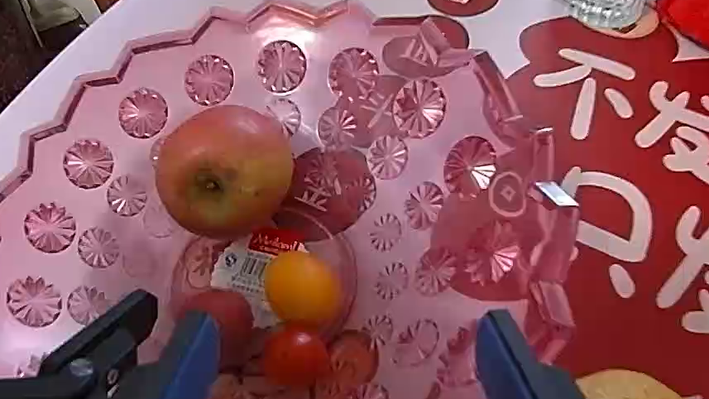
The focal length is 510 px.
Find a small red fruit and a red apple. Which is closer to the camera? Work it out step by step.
Small red fruit: pixel (295, 358), depth ≈ 19.9 cm
Red apple: pixel (227, 164), depth ≈ 22.1 cm
Depths: 19.9 < 22.1
Answer: small red fruit
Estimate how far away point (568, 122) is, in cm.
28.0
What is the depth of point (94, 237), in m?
0.245
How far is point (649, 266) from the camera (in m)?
0.223
